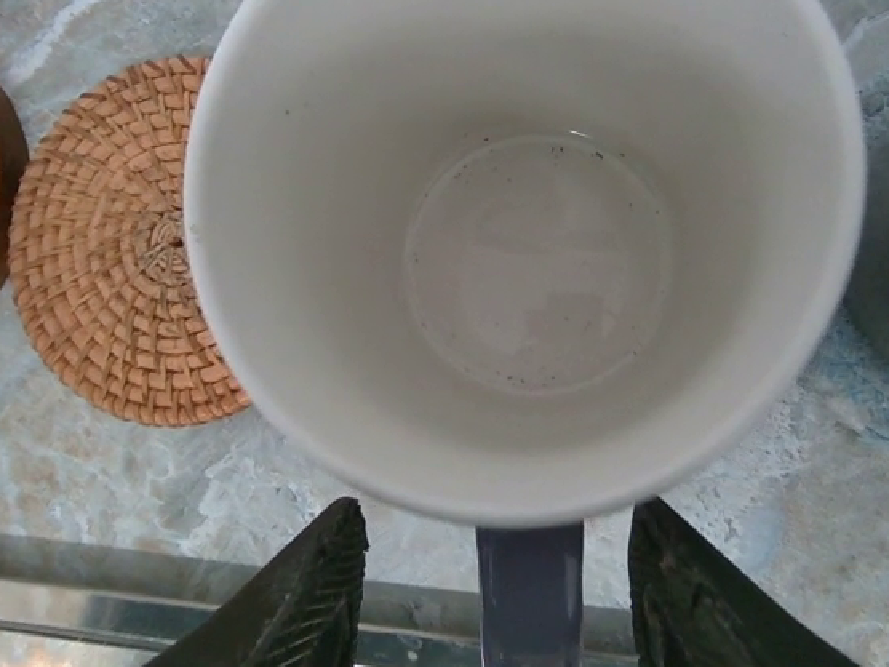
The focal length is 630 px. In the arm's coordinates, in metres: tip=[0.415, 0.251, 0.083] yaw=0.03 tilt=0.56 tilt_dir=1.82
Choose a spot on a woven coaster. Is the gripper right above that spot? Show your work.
Woven coaster: at (103, 259)
Going straight down, the gripper lands at: (497, 530)
Offset right in the image ≈ -0.125 m
Offset up in the image ≈ 0.056 m
Image right, in the arm's axes = (cos(yaw), sin(yaw)) = (cos(0.03), sin(0.03)) = (1.000, 0.030)
Image up, in the arm's axes = (-sin(yaw), cos(yaw)) = (-0.030, 1.000)
Move = offset right * image right + offset up * image up = -0.125 * (1.000, 0.030) + 0.056 * (-0.030, 1.000) = (-0.127, 0.052) m
Target = tip + move = (0.415, 0.251) + (-0.127, 0.052) = (0.288, 0.303) m
Distance to move = sqrt((-0.127)^2 + 0.052^2) = 0.137 m
Lined up (within 0.02 m)? 0.137 >= 0.02, so no
